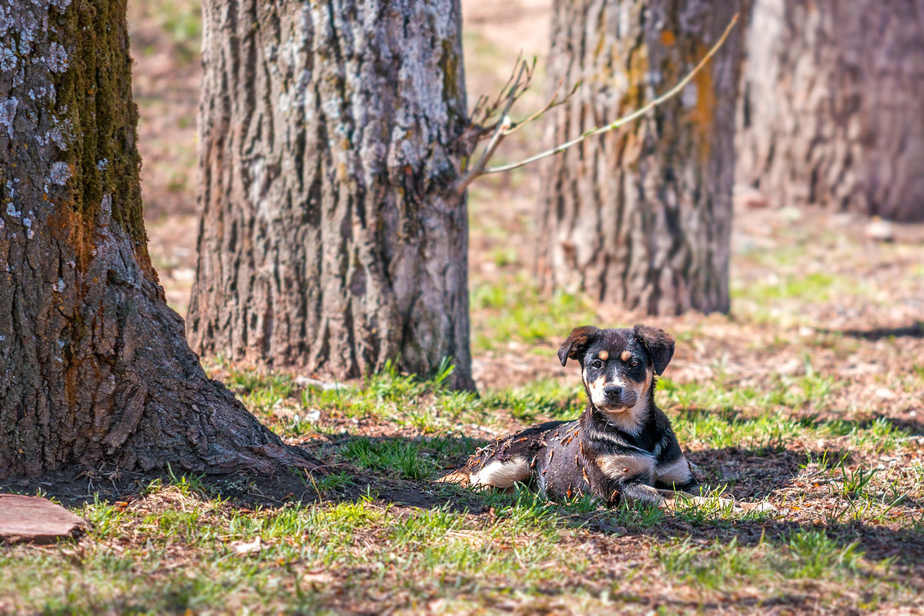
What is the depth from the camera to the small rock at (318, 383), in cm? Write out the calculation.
Edges: (295, 379), (346, 388)
Physical size parallel to the image plane ~ 34.8 cm
Apparent size = sqrt((346 - 295)**2 + (388 - 379)**2) = 52 px
Focal length ~ 1650 px
Distance from the camera = focal length * physical size / apparent size = 1650 * 34.8 / 52 = 1104.2 cm
